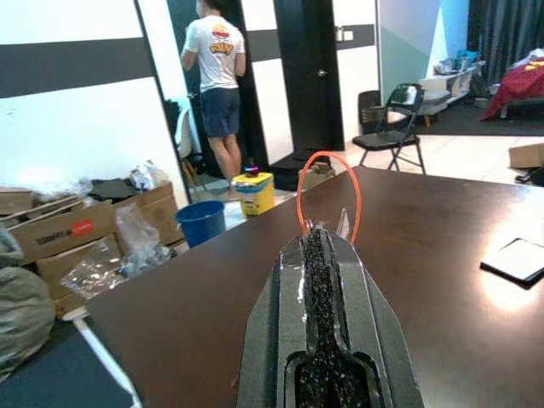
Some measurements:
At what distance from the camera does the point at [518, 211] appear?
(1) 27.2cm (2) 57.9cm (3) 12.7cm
(2) 57.9cm
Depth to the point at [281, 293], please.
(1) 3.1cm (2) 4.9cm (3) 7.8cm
(3) 7.8cm
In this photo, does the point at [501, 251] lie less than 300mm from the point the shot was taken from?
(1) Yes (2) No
(2) No
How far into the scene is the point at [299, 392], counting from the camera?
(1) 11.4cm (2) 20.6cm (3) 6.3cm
(3) 6.3cm
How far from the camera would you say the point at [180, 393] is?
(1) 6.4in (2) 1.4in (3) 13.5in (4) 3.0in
(3) 13.5in
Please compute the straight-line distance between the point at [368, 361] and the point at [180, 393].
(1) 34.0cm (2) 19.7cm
(1) 34.0cm
